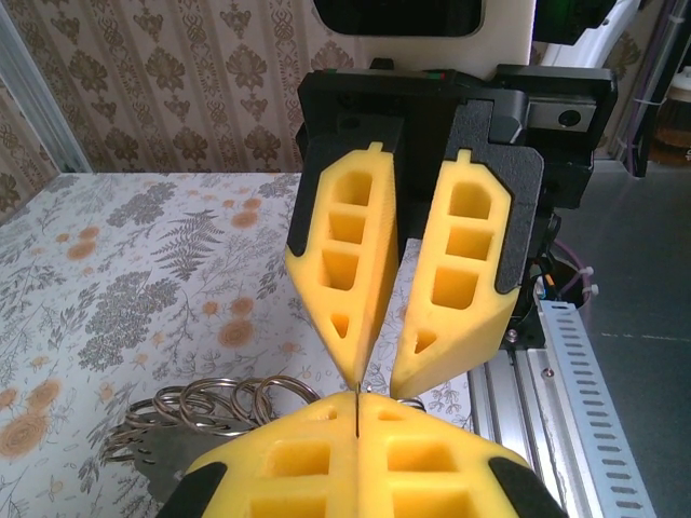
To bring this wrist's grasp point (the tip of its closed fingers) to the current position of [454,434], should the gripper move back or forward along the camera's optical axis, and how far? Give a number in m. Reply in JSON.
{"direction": "back", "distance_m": 0.023}

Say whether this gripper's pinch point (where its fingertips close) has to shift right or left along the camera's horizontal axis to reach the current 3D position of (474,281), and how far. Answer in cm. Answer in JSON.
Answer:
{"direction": "right", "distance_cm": 3.0}

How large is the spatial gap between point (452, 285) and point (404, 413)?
0.041 meters

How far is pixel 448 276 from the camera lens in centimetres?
10.8

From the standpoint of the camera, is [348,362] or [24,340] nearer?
[348,362]

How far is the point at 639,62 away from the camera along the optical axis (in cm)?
61.9

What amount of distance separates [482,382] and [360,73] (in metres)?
0.364

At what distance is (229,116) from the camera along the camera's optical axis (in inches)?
29.30

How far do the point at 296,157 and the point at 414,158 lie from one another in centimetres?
67.5

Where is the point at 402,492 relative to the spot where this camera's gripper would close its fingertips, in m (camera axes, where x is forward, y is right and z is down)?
(-0.035, 0.006, -0.002)

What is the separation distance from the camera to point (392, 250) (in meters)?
0.135

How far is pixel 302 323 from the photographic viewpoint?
48.8 centimetres

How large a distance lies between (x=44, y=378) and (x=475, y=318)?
0.515 meters

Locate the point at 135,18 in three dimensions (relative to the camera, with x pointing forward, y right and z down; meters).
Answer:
(0.649, -0.333, -0.376)

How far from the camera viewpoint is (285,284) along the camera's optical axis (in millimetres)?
536

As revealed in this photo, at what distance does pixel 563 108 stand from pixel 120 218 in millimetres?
687

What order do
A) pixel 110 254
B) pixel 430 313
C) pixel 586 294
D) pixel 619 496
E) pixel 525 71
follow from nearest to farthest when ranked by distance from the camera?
pixel 430 313 → pixel 525 71 → pixel 619 496 → pixel 586 294 → pixel 110 254

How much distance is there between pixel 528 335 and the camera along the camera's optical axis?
0.450m

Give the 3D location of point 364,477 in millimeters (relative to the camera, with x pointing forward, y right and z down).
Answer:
(60, 2, 31)

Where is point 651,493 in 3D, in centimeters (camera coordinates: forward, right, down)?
(33.8, 24.5, 19.0)

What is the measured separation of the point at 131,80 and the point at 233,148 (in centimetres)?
20.1

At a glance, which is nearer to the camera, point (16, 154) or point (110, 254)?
point (110, 254)

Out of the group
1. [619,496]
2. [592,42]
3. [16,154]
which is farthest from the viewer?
[16,154]

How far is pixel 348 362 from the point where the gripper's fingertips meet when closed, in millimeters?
14

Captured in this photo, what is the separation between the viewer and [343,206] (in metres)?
0.118

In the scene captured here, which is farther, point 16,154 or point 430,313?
point 16,154

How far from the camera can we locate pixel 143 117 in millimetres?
763
